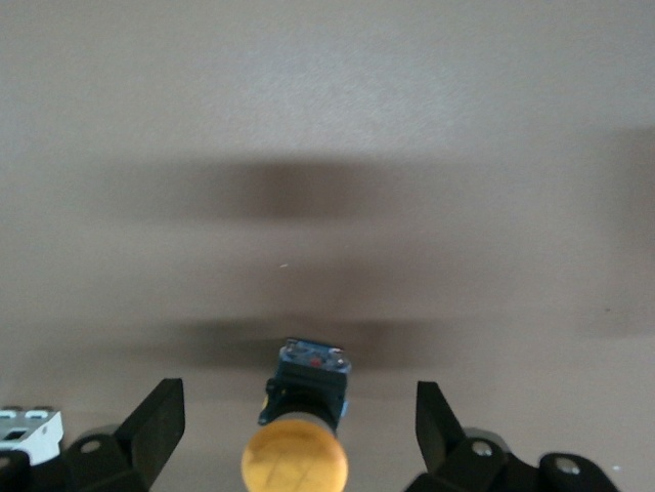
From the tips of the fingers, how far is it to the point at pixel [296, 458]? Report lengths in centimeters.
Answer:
2.8 centimeters
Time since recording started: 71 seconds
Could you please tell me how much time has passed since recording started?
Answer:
71 seconds
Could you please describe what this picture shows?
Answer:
A gripper's black fingers reach in from the bottom of the view over a plain, greyish-beige surface with soft shadows, with a dark object with a rounded yellow-orange end between them and part of a white object at the left edge.
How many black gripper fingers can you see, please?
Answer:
There are two black gripper fingers.
